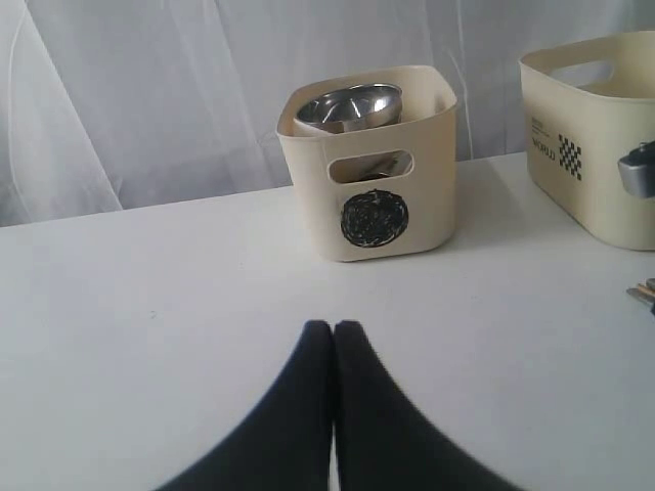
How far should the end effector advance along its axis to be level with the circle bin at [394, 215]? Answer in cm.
35.6cm
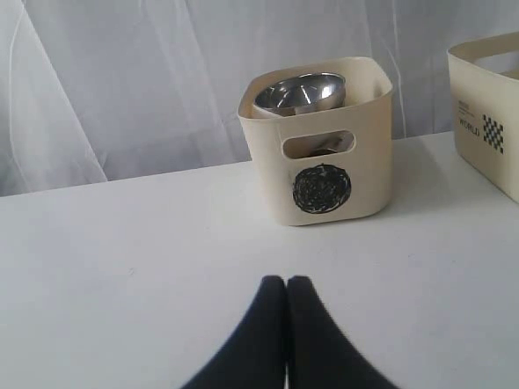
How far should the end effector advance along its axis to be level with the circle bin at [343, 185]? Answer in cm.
35.5cm
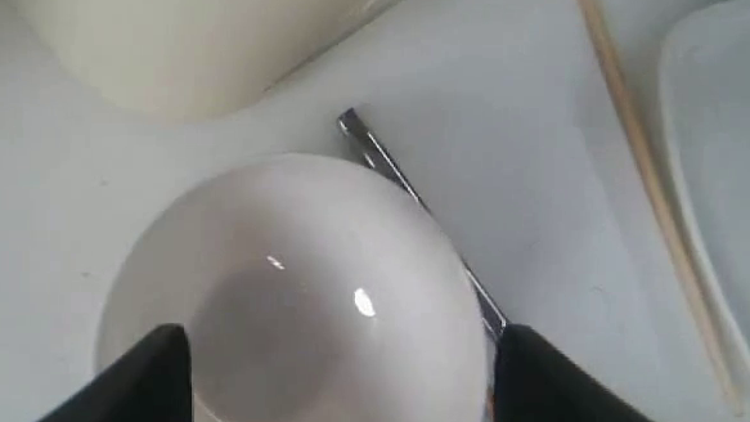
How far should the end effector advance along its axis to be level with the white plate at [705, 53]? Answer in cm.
25.8cm
